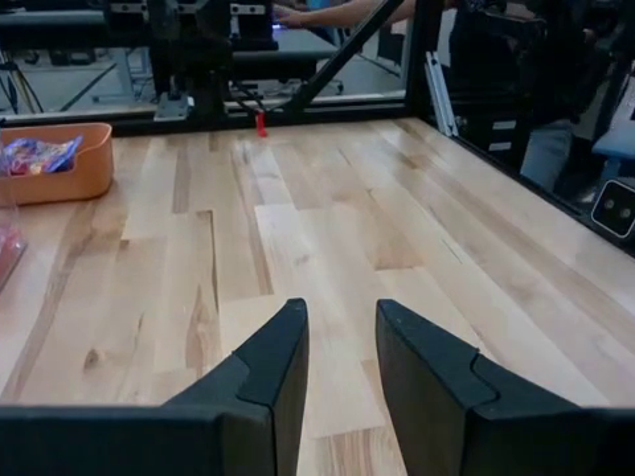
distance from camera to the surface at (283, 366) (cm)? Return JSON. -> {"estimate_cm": 6.9}
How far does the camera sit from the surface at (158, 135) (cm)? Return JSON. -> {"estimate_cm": 66.3}
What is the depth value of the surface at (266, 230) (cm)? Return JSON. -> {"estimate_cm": 41.8}
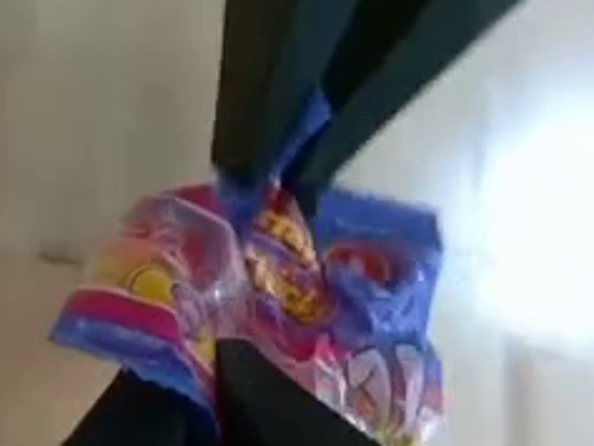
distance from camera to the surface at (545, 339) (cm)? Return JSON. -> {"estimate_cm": 22.0}
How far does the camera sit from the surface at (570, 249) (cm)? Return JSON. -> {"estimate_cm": 23.8}
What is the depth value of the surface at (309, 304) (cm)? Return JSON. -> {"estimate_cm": 11.8}
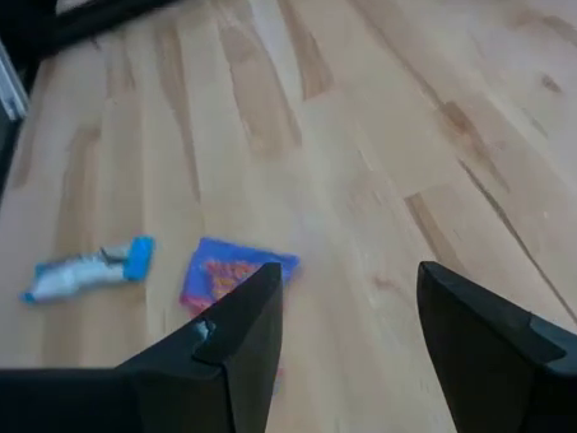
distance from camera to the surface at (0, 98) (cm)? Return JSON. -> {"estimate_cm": 48.0}
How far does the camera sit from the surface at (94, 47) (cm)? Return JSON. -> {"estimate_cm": 52.6}
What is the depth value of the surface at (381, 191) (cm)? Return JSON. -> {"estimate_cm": 26.3}
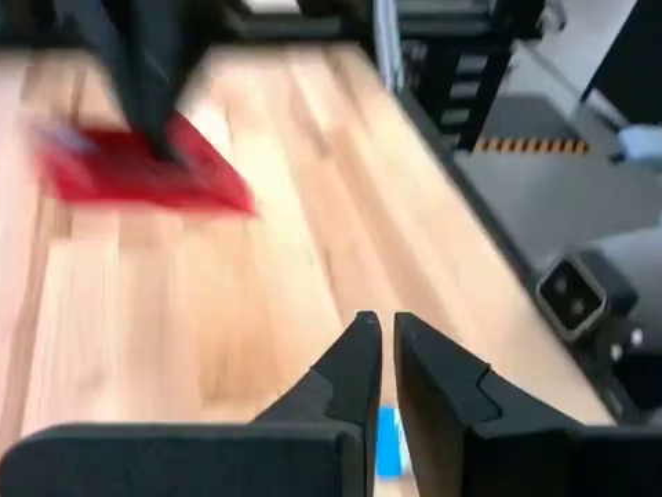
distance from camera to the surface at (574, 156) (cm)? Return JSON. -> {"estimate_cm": 186.6}
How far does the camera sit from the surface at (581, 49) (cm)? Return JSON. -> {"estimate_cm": 237.5}
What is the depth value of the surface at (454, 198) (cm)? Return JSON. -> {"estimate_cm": 38.1}
